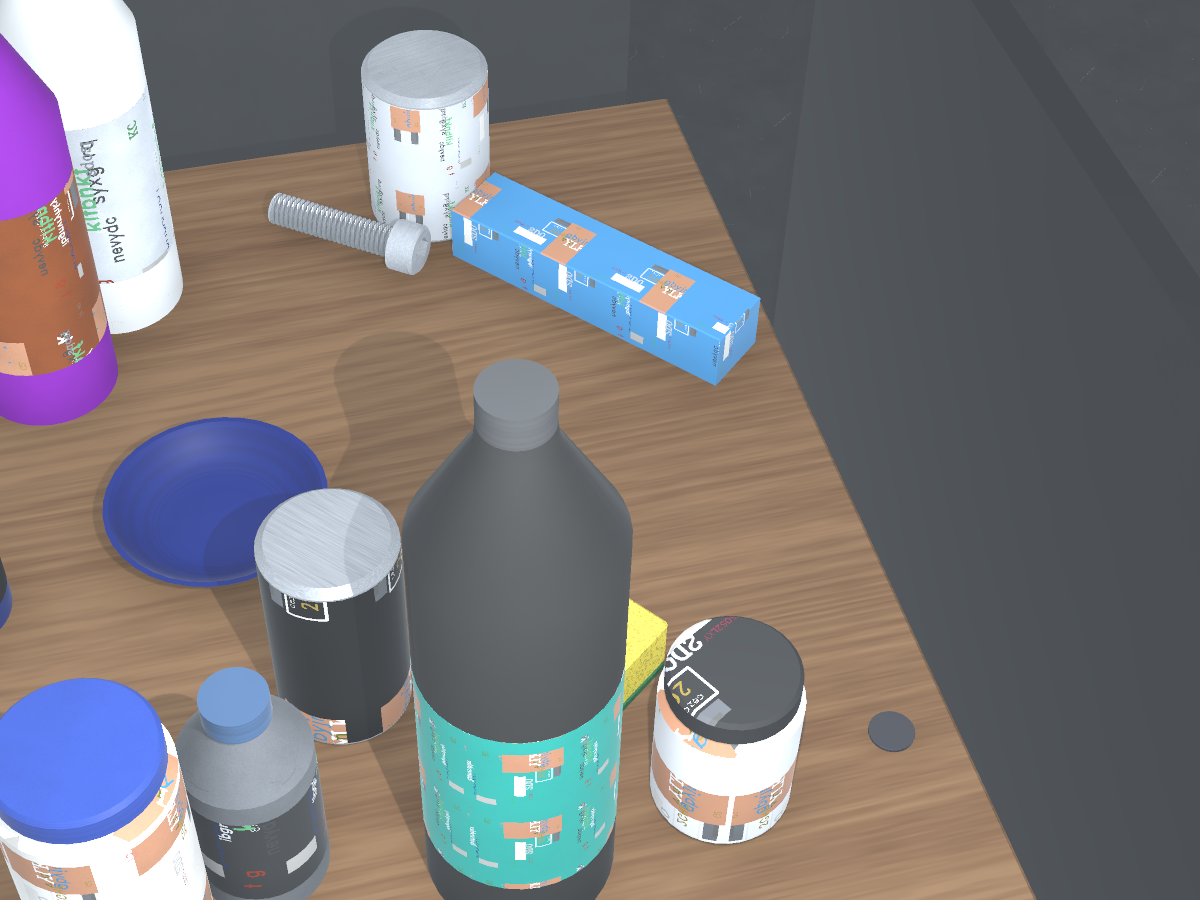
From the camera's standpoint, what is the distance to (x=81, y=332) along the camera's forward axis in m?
1.046

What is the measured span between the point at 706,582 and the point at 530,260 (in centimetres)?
24.0

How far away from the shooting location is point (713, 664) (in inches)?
33.82

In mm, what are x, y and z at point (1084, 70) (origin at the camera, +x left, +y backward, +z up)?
(-596, -2374, 467)

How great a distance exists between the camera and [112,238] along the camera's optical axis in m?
1.075

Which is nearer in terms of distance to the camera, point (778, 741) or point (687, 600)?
point (778, 741)

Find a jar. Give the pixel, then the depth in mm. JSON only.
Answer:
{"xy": [95, 798], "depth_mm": 744}

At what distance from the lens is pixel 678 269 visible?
1.122 meters

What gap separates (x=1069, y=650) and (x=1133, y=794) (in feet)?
0.289

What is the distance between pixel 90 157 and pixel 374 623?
0.328 m

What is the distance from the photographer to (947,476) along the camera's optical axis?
3.922ft

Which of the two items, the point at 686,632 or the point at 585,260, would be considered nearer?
the point at 686,632

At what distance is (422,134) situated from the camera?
3.674ft

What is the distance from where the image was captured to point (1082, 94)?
2.342 m

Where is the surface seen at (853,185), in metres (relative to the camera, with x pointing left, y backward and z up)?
(-0.167, -1.268, 0.174)

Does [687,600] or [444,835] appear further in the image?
[687,600]

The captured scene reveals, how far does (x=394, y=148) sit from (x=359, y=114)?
0.272 metres

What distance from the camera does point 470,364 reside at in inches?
44.02

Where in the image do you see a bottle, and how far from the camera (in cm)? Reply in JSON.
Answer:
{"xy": [254, 790], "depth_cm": 81.1}
